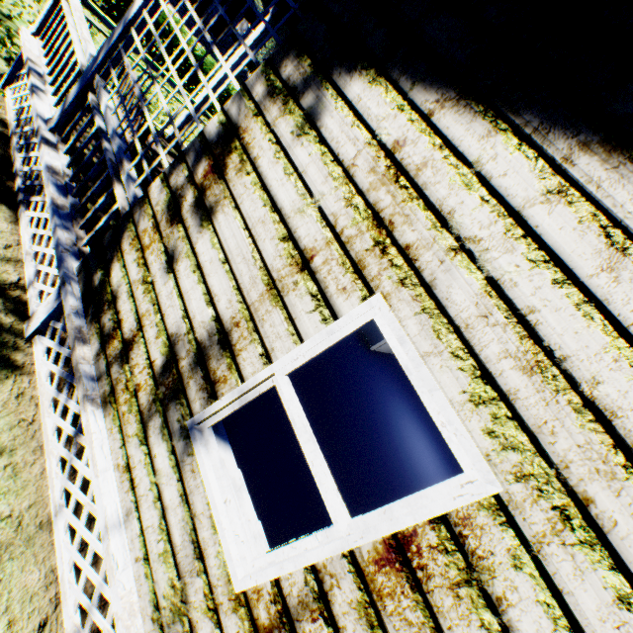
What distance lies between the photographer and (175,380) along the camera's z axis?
7.66ft

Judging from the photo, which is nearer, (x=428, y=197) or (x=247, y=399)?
(x=428, y=197)

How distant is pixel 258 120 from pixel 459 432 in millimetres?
2441

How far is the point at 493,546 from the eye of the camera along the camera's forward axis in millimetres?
1316

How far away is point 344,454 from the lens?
576 cm

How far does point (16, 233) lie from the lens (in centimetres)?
414

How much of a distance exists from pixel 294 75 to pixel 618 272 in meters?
2.29

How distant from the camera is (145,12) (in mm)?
3543

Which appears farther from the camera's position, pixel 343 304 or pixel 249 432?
pixel 249 432

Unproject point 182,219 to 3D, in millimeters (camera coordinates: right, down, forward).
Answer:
(-1096, -797, 2588)

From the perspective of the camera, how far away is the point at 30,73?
4.48 meters

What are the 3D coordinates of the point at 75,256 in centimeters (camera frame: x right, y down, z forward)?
(-254, -63, 334)

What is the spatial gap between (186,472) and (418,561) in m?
1.53

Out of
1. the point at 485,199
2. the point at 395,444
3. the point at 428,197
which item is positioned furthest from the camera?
the point at 395,444

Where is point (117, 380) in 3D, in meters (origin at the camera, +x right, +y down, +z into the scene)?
(-1.67, 0.54, 2.65)

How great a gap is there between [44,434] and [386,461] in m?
6.17

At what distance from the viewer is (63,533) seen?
2.81 meters

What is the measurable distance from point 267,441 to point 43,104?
18.1 ft

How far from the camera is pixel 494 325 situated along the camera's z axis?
56.7 inches

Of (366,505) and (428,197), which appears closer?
(428,197)

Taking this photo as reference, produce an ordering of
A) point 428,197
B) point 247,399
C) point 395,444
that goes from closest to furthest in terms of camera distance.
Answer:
point 428,197
point 247,399
point 395,444

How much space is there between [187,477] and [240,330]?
1.05m

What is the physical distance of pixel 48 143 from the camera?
13.0ft
